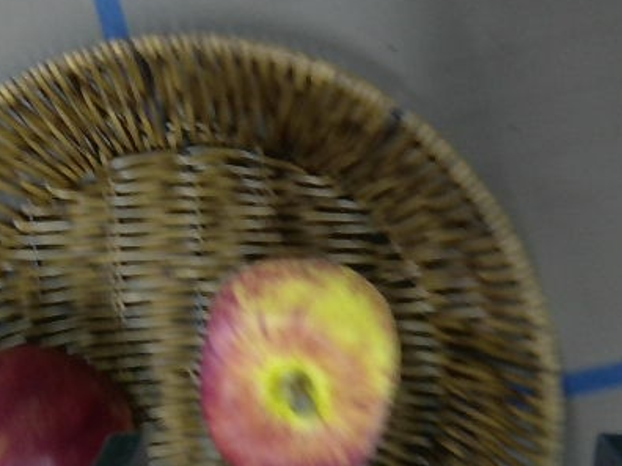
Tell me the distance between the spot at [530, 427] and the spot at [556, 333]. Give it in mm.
Close to 48 millimetres.
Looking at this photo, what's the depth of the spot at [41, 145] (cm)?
The spot at [41, 145] sits about 28.6 centimetres away.
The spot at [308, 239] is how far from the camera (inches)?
Somewhere near 11.9 inches.
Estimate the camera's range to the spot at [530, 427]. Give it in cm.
Roughly 27.6 centimetres.
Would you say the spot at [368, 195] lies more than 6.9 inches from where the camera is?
yes
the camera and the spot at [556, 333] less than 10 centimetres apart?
no
